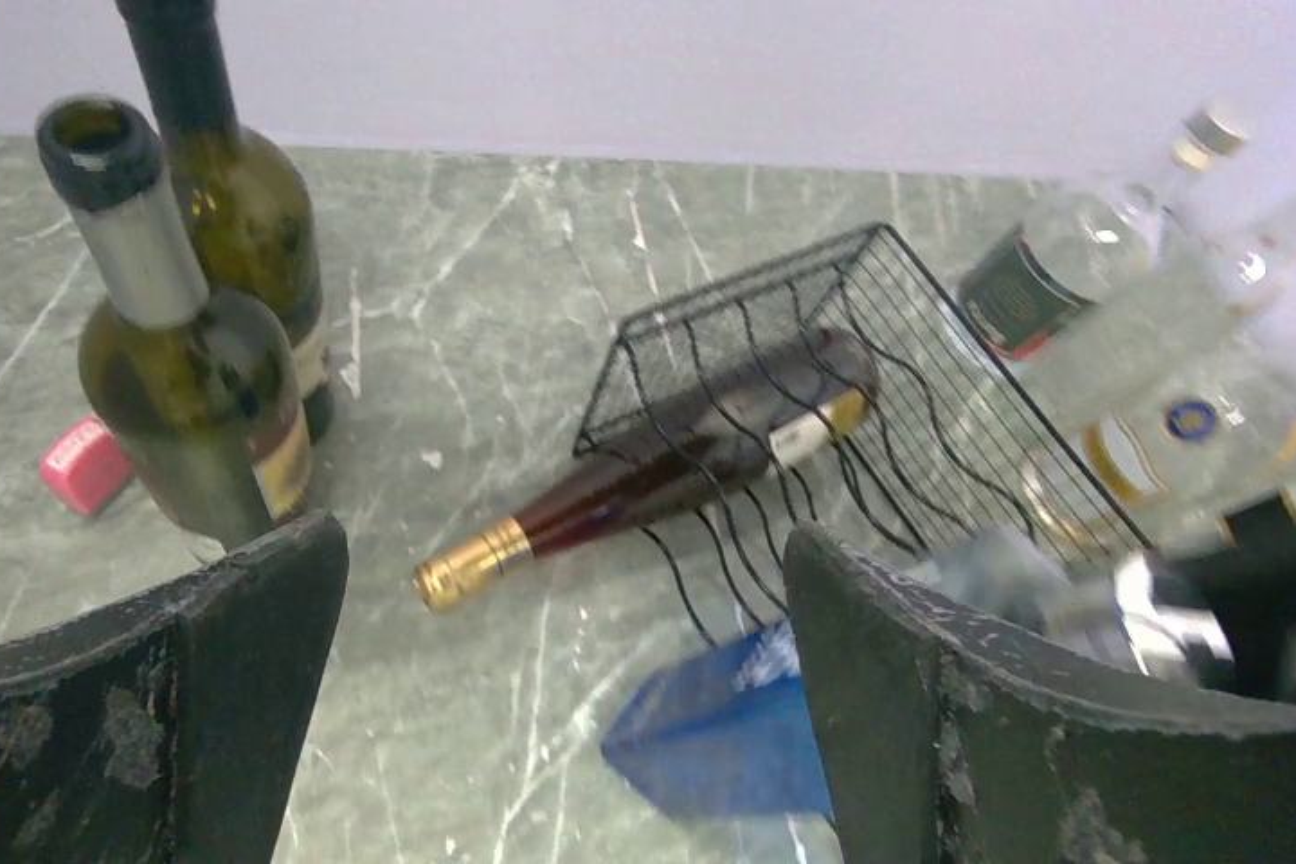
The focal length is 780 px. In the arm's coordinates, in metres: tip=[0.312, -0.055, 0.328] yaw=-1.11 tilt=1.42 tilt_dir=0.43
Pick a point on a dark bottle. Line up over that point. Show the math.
Dark bottle: pixel (243, 197)
Where the gripper would land: (443, 755)
Offset right in the picture ≈ -0.112 m
Offset up in the picture ≈ 0.174 m
Picture right, in the arm's axes = (cos(yaw), sin(yaw)) = (cos(-1.11), sin(-1.11)) = (0.445, -0.896)
Picture up, in the arm's axes = (-sin(yaw), cos(yaw)) = (0.896, 0.445)
Move = offset right · picture right + offset up · picture up = -0.112 · (0.445, -0.896) + 0.174 · (0.896, 0.445) = (0.106, 0.178) m
Target = tip + move = (0.312, -0.055) + (0.106, 0.178) = (0.418, 0.123) m
Distance to move = √(0.106² + 0.178²) = 0.207 m
Lined up already (within 0.02 m)? 0.207 ≥ 0.02, so no
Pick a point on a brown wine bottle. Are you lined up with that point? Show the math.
Brown wine bottle: pixel (789, 400)
Where the gripper would land: (443, 755)
Offset right in the picture ≈ 0.185 m
Offset up in the picture ≈ 0.204 m
Picture right, in the arm's axes = (cos(yaw), sin(yaw)) = (cos(-1.11), sin(-1.11)) = (0.445, -0.896)
Picture up, in the arm's axes = (-sin(yaw), cos(yaw)) = (0.896, 0.445)
Move = offset right · picture right + offset up · picture up = 0.185 · (0.445, -0.896) + 0.204 · (0.896, 0.445) = (0.265, -0.075) m
Target = tip + move = (0.312, -0.055) + (0.265, -0.075) = (0.577, -0.130) m
Distance to move = √(0.265² + (-0.075)²) = 0.275 m
Lined up (within 0.02 m)? 0.275 ≥ 0.02, so no
